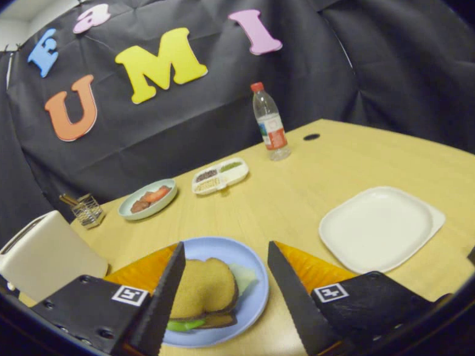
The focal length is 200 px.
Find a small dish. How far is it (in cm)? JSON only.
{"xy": [148, 198], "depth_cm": 53.3}
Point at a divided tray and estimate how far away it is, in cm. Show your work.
Location: (219, 176)
Edges: (192, 188), (247, 165)
Span in the image = √((247 − 192)² + (188 − 165)²) = 60 px
Physical span ≈ 16.5 cm
Distance = focal length × physical span ÷ span in the image = 200 × 16.5 ÷ 60 = 55.0 cm
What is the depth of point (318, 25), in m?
0.71
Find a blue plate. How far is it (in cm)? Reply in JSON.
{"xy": [256, 300], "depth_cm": 13.8}
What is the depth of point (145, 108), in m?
0.75
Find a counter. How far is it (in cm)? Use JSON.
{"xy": [298, 197], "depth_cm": 32.3}
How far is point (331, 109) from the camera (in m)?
0.87
